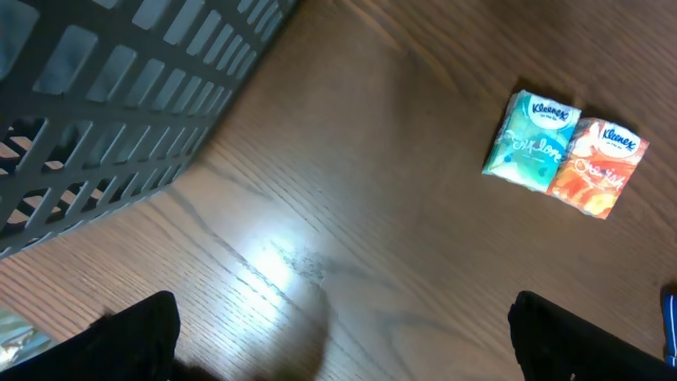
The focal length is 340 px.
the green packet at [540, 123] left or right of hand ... Right.
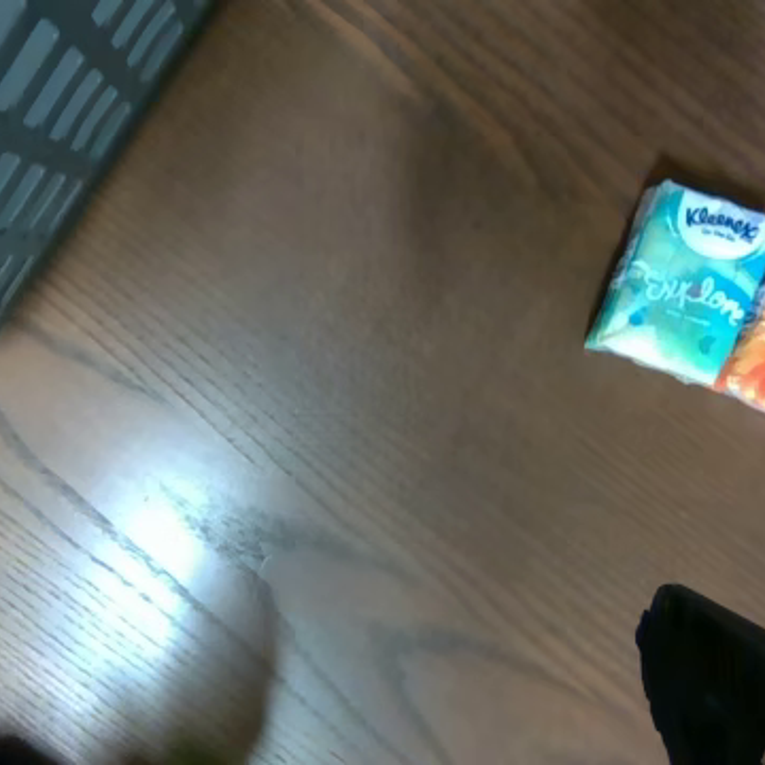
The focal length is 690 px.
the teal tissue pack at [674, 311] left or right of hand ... Right.
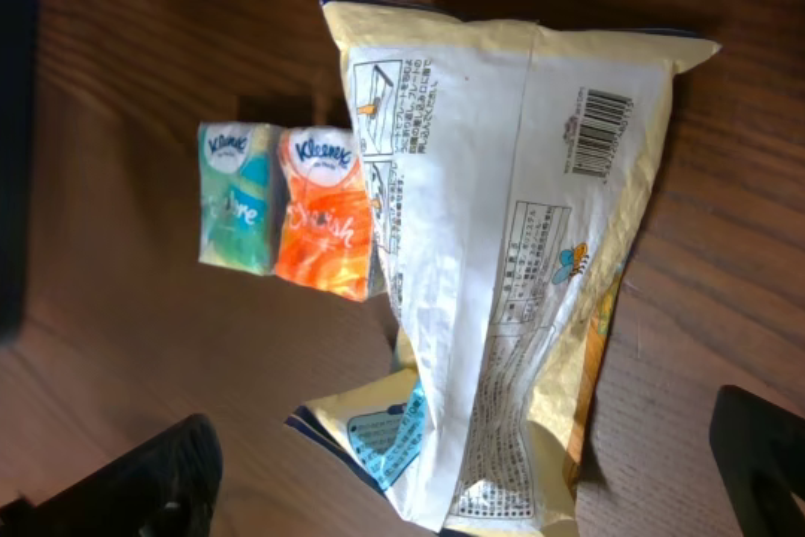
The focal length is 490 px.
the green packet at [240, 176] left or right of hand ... Left.
